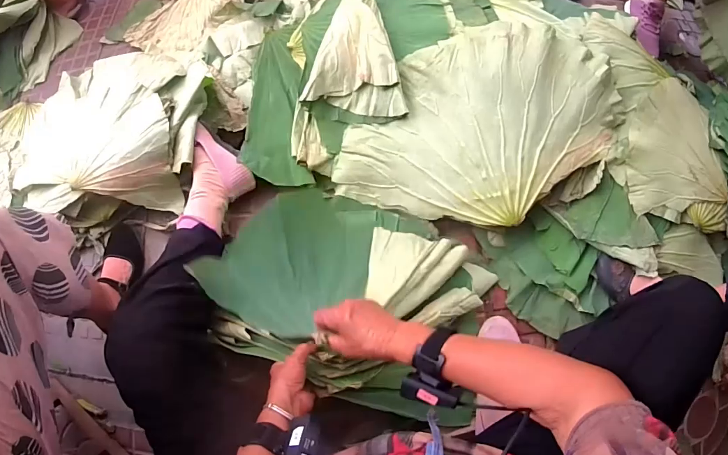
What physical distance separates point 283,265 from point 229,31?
0.562 meters

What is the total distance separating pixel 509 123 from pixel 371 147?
252 millimetres

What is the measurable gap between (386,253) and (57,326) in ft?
2.360

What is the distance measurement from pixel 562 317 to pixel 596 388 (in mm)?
407

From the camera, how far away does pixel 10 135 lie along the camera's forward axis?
0.875 meters

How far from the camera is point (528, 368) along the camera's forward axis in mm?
367

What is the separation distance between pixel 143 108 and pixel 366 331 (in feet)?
2.037

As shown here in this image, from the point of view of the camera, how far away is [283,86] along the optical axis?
0.816m

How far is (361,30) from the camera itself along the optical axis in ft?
2.489

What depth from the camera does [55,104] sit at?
84.5 centimetres

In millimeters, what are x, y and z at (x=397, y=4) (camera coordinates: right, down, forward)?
(74, -470, 819)

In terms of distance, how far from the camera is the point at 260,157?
0.767m

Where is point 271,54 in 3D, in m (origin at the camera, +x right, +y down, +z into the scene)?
(-0.194, -0.361, 0.835)

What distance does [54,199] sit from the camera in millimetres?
743

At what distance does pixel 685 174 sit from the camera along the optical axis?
0.668 m

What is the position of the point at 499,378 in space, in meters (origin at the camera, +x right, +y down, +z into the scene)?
(0.130, 0.147, 0.380)

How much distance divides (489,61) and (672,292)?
52.9 cm

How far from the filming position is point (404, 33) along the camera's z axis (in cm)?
78.0
